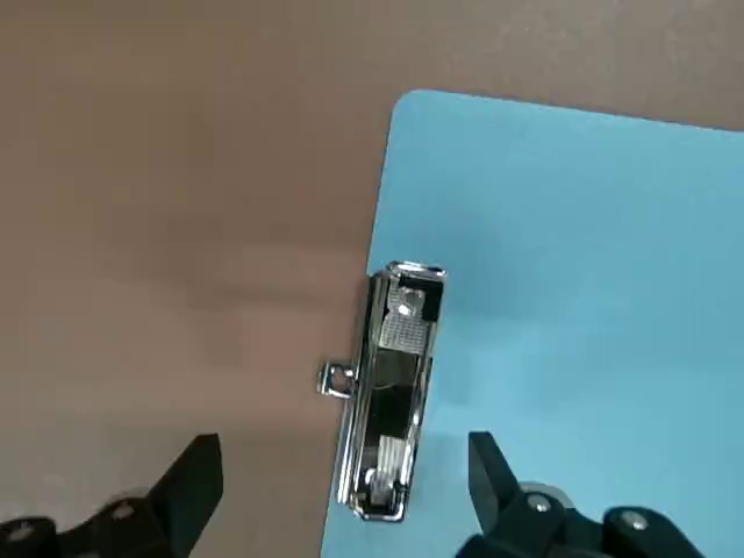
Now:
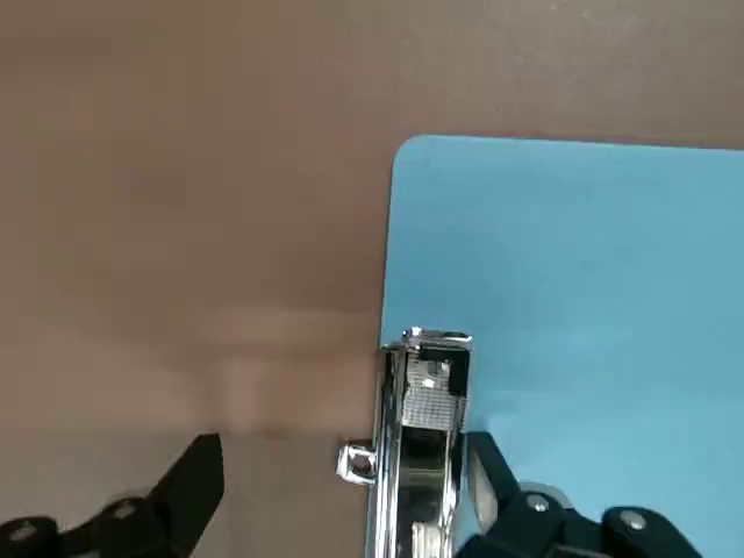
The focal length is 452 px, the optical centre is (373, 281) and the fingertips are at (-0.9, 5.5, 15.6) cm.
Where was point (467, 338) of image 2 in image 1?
[442, 272]
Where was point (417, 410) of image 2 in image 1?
[394, 334]
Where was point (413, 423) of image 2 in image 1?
[388, 345]
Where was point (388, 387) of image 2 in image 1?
[370, 312]
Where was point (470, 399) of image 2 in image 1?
[439, 328]
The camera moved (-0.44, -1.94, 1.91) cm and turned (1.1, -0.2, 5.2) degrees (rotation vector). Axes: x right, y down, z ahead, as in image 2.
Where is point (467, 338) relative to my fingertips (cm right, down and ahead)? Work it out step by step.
Match in image 1: (442, 272)
Lens distortion: small
With the camera's turn undone = (442, 272) rotated by (-1.1, 0.2, -5.2) degrees = (443, 274)
Shift in y = 274 - 338 = -64 px
Pixels from centre = 274 - 281 = -7 px
Depth = (focal length * move down - pixels from centre * move ahead) / shift = (452 * (-1.94) - (-7) * 1.91) / (-64) = (-876.88 - (-13.37)) / (-64) = -863.51 / (-64) = 13.5 cm
Right of the camera = (x - centre x) * depth / focal length = (467 - 373) * 13.5 / 452 = 2.8 cm
Down from the camera = (y - centre y) * depth / focal length = (338 - 281) * 13.5 / 452 = 1.7 cm
From the fingertips = (right, down, depth) - fingertips = (2.8, 1.7, 13.5) - (-0.9, 5.5, 15.6) = (3.7, -3.8, -2.1) cm
Between the fingers? no
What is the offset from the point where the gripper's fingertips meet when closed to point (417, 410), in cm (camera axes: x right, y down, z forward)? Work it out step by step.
Match in image 1: (394, 334)
Lens distortion: small
With the camera's turn undone = (394, 334) rotated by (-1.1, 0.2, -5.2) degrees = (401, 341)
Shift in y = 341 - 410 = -69 px
Pixels from centre = 341 - 281 = 60 px
Depth = (focal length * move down - pixels from centre * move ahead) / shift = (452 * (-1.94) - 60 * 1.91) / (-69) = (-876.88 - 114.6) / (-69) = -991.48 / (-69) = 14.4 cm
Right of the camera = (x - centre x) * depth / focal length = (417 - 373) * 14.4 / 452 = 1.4 cm
Down from the camera = (y - centre y) * depth / focal length = (410 - 281) * 14.4 / 452 = 4.1 cm
From the fingertips = (right, down, depth) - fingertips = (1.4, 4.1, 14.4) - (-0.9, 5.5, 15.6) = (2.3, -1.4, -1.2) cm
Between the fingers? maybe
